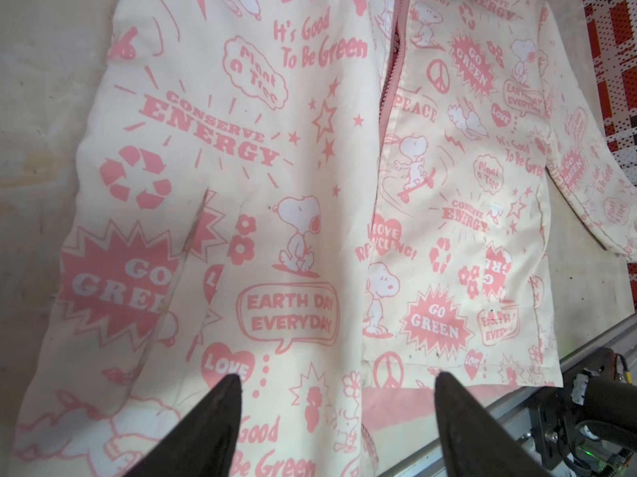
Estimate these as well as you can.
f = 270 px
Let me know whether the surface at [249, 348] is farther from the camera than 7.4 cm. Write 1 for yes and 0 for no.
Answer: 1
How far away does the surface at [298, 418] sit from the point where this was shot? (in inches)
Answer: 7.0 in
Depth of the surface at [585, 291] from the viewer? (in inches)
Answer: 13.8 in
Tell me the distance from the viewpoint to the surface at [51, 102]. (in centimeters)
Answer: 14.1 cm
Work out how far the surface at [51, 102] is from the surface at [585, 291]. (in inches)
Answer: 22.1 in
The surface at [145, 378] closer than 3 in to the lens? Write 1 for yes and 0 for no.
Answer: 0
